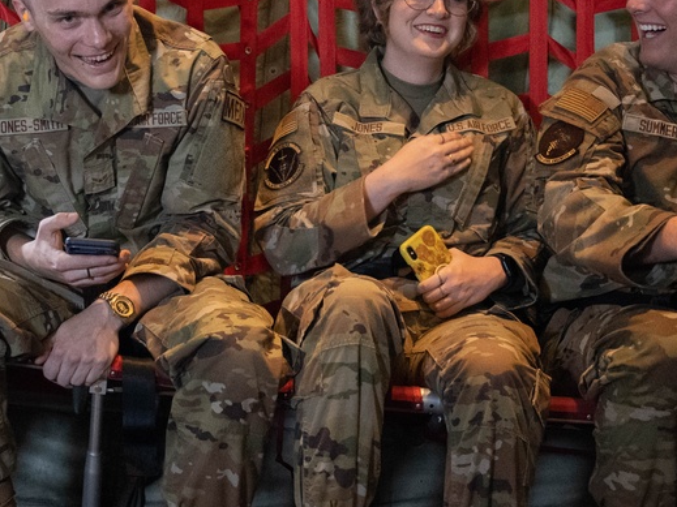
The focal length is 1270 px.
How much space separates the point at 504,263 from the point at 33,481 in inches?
53.8

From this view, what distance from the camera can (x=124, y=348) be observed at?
2871 millimetres

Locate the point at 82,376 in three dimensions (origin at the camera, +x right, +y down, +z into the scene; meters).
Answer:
(-0.53, 0.25, 2.66)

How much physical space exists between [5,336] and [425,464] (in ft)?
3.76

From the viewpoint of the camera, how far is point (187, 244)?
2.90 meters

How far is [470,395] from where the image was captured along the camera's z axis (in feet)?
8.06

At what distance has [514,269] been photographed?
2.93 m

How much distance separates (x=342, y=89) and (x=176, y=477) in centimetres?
110

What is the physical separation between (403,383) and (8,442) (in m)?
0.83

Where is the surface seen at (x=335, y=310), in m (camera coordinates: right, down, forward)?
(0.00, 0.12, 2.56)

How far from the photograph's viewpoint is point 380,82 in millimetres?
3179

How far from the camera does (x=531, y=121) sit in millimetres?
3265

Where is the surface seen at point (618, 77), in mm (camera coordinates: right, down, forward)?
(659, -414, 2974)

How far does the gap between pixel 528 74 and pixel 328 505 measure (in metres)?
1.55

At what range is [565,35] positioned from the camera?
3604mm

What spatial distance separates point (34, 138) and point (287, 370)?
0.87 meters

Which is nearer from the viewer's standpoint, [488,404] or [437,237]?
[488,404]

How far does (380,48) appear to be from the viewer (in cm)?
326

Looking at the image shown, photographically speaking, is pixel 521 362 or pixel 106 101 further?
pixel 106 101

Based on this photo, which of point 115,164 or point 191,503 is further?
point 115,164

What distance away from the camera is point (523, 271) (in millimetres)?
2916
